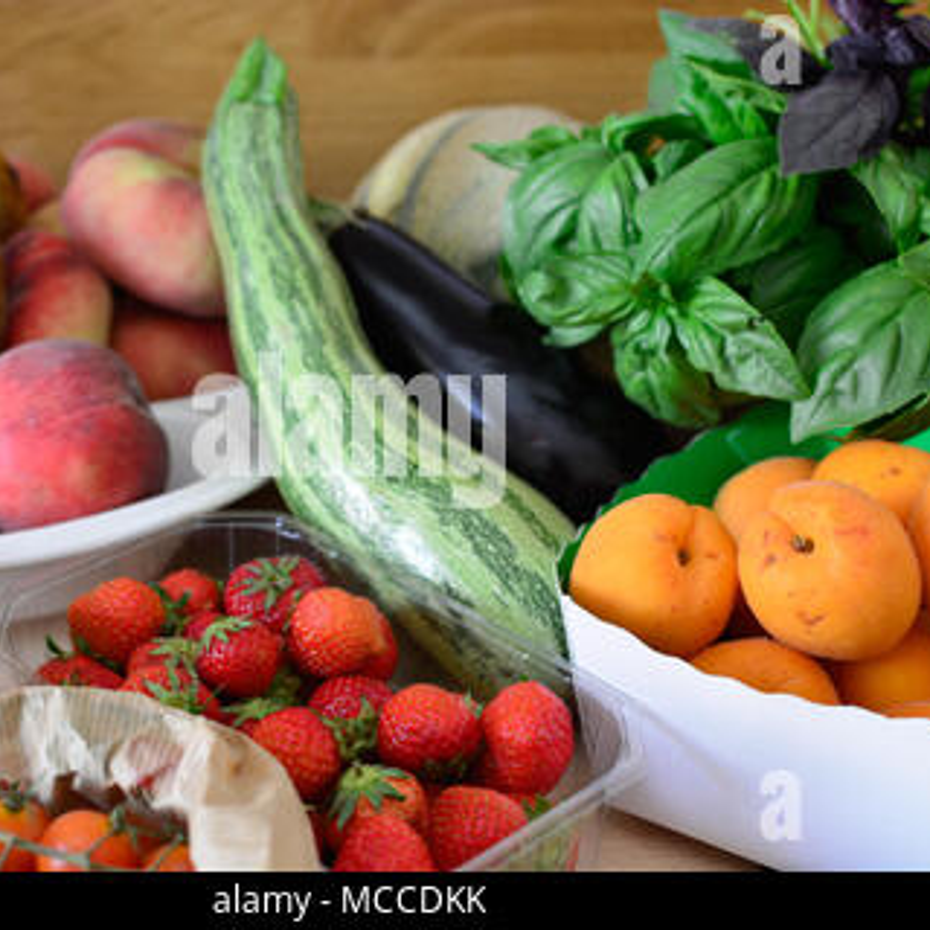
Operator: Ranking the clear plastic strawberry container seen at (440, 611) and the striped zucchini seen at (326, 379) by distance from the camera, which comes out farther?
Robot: The striped zucchini.
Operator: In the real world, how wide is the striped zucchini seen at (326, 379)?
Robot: About 4.8 centimeters.
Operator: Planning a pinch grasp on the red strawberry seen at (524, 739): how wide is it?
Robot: About 3.0 centimeters.
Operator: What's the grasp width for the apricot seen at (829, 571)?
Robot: About 5.0 centimeters.
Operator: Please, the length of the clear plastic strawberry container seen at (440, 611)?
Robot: About 18.4 centimeters.
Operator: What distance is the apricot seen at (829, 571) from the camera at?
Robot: About 53.1 centimeters.
